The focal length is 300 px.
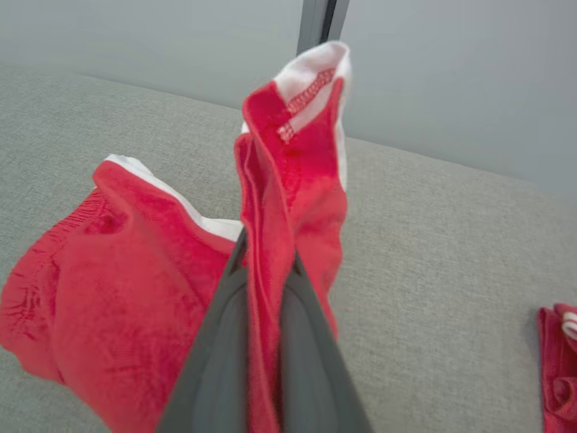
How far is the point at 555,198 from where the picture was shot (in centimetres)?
30.0

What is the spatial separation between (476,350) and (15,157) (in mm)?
384

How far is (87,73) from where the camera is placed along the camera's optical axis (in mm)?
625

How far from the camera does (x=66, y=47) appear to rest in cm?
58.3

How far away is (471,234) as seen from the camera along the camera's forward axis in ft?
0.82

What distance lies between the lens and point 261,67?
0.52m

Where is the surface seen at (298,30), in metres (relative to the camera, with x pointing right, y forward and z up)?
(0.015, 0.461, 0.296)

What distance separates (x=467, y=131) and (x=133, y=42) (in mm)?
644

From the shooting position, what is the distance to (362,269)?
21.5cm

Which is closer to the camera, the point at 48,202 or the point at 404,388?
the point at 404,388

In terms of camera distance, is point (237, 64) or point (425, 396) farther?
point (237, 64)

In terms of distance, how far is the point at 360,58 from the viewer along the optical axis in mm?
474

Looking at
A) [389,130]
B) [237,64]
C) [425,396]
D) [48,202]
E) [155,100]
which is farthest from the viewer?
[389,130]

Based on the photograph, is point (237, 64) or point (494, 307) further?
point (237, 64)

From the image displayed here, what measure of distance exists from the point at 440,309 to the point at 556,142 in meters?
0.50

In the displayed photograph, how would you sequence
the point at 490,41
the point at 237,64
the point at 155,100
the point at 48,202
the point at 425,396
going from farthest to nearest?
the point at 237,64 → the point at 490,41 → the point at 155,100 → the point at 48,202 → the point at 425,396

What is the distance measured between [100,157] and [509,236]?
0.36 m

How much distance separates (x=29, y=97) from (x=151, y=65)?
34.1cm

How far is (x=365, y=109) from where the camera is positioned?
1.802ft

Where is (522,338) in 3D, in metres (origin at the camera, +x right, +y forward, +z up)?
(0.158, 0.205, -0.083)

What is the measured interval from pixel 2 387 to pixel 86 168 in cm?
16.2

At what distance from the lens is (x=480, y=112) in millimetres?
500

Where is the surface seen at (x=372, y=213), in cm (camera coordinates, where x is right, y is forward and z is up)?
(6.8, 24.7, 0.3)
